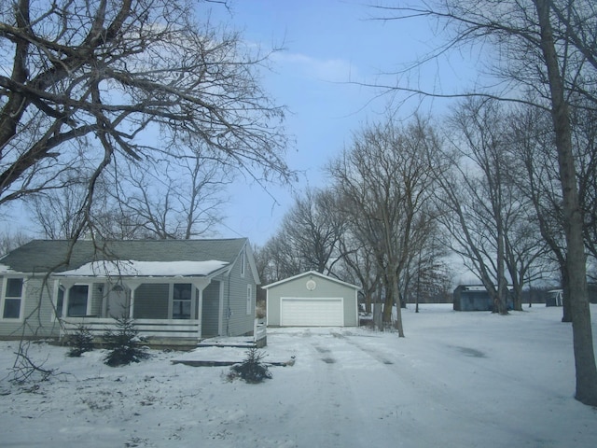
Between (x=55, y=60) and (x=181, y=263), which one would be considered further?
(x=181, y=263)

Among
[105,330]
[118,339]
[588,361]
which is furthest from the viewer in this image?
[105,330]

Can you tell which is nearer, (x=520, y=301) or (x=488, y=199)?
(x=488, y=199)

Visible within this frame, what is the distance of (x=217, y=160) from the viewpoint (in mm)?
6719

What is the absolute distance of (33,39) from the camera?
5.95 meters

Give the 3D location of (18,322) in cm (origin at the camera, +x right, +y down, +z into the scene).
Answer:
(-1100, 386, 1872)

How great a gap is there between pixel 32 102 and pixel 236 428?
5.12m

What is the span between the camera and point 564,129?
26.8ft

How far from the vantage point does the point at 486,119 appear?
25.2 meters

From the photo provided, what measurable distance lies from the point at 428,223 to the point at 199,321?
16.7m

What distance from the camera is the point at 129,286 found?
1750cm

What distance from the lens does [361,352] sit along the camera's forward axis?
14.8 m

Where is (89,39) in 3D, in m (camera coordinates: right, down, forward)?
(-2.90, -2.55, 6.61)

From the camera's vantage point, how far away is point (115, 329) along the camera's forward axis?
49.4ft

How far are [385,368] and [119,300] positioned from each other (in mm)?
12633

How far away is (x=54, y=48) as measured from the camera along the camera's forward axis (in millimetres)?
6301

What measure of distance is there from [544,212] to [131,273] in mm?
17518

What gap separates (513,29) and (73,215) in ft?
25.2

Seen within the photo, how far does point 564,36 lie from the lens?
26.3 feet

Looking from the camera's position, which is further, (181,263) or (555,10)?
(181,263)

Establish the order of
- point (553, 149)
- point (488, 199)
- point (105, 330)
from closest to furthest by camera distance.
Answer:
point (105, 330)
point (553, 149)
point (488, 199)

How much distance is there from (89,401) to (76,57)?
5181 mm

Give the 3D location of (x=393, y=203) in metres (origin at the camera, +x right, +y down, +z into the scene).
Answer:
(4.96, -1.05, 24.98)
